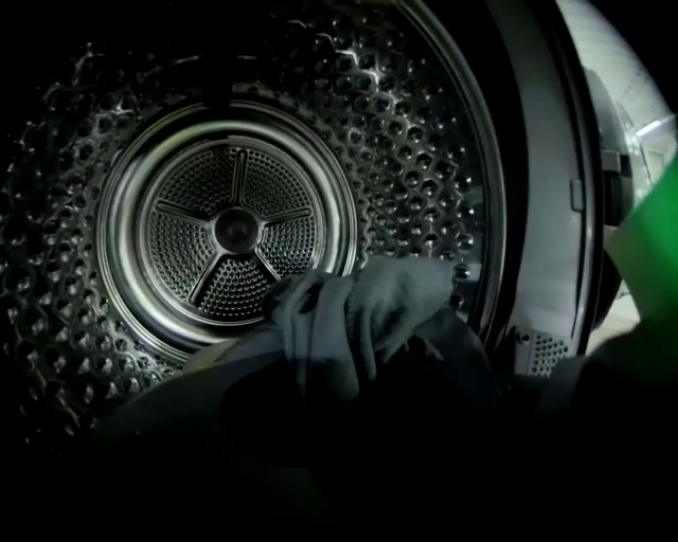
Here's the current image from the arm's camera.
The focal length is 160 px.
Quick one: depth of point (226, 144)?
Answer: About 241 millimetres from the camera.
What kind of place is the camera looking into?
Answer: It is looking into the metal drum of a laundry machine.
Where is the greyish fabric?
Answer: Inside the machine's drum
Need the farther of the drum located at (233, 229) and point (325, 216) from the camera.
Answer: Point (325, 216).
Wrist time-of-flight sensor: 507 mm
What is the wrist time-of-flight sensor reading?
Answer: The wrist time-of-flight sensor reads 507 mm.
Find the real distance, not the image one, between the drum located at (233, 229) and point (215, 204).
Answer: It's about 63 millimetres.
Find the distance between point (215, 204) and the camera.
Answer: Estimated at 260 millimetres.
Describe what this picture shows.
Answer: A dimly lit view into a laundry machine with a dimpled metal interior, a round perforated panel at the back, some greyish fabric inside and a blurry green shape at the right edge.
